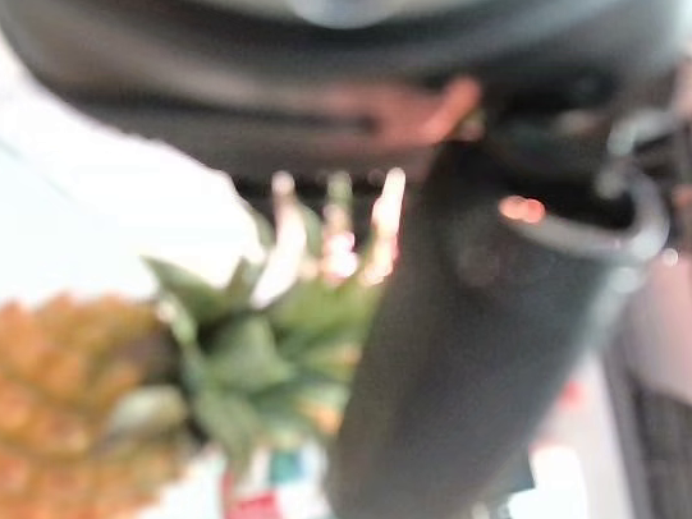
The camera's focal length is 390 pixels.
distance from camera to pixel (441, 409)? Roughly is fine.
0.06 meters.

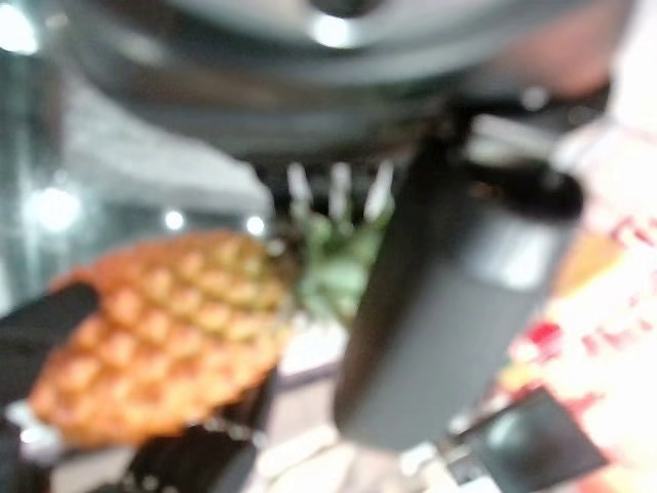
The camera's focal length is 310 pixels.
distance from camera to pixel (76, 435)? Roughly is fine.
0.11 meters.

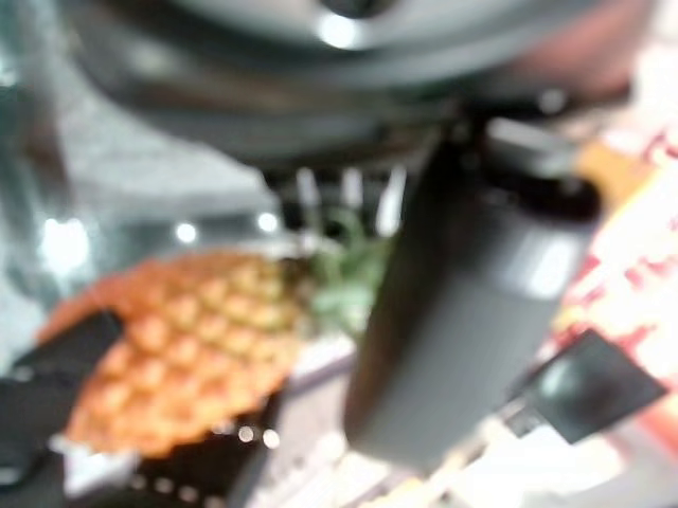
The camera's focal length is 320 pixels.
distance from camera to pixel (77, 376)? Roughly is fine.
0.11 meters.

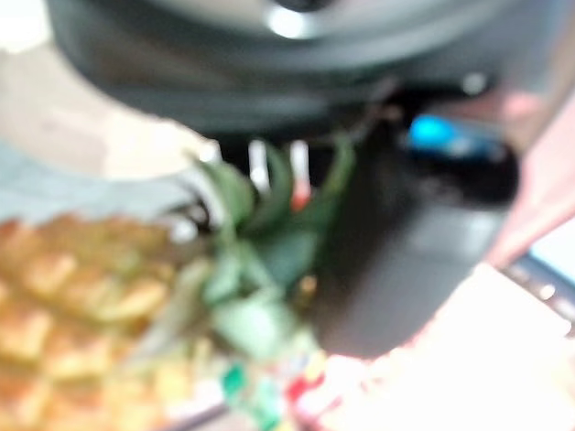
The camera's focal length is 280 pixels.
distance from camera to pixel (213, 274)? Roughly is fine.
0.07 meters.

